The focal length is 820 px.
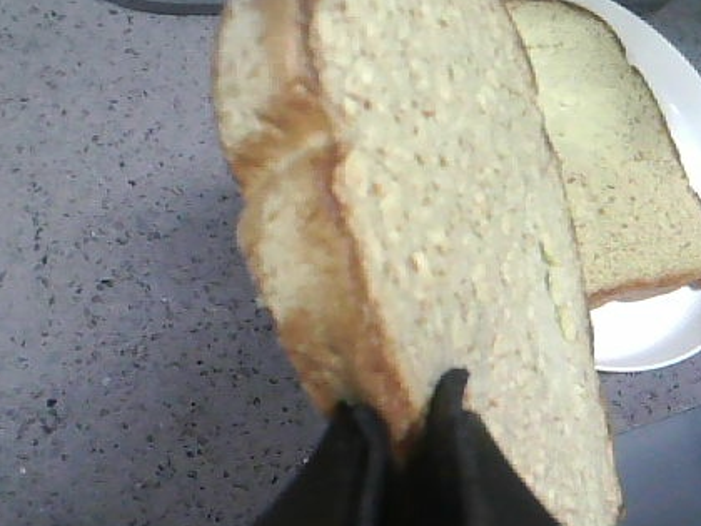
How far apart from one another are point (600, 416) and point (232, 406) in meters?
0.140

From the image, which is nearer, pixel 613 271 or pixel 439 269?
pixel 439 269

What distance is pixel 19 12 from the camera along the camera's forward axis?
0.989 feet

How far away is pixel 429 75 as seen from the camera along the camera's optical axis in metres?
0.130

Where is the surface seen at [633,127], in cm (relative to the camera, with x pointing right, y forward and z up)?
(12.1, 34.5, 5.8)

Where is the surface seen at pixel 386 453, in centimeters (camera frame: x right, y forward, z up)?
(0.5, 10.3, -2.4)

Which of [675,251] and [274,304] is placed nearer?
[274,304]

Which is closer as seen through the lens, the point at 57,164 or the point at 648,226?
the point at 57,164

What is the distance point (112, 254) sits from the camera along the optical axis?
27.7cm

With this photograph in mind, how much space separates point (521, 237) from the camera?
14.8 cm

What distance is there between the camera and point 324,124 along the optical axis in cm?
10.7

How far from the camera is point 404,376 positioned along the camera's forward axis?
0.109 meters

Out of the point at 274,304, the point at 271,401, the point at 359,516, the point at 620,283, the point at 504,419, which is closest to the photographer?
the point at 359,516

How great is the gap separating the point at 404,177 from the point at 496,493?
4.9 cm

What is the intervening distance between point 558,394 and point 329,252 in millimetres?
66

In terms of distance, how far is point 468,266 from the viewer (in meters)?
0.129

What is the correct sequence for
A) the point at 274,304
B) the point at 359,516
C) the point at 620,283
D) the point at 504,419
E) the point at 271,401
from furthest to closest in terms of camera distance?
the point at 620,283 > the point at 271,401 > the point at 504,419 > the point at 274,304 > the point at 359,516

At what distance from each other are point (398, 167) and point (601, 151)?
0.786 feet

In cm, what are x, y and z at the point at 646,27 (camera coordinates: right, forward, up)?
(13.8, 37.5, 10.9)

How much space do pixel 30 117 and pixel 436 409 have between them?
22.5 cm

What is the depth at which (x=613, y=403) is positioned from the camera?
12.42 inches

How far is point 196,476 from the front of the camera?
25.8 cm

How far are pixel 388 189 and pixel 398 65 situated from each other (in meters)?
0.021
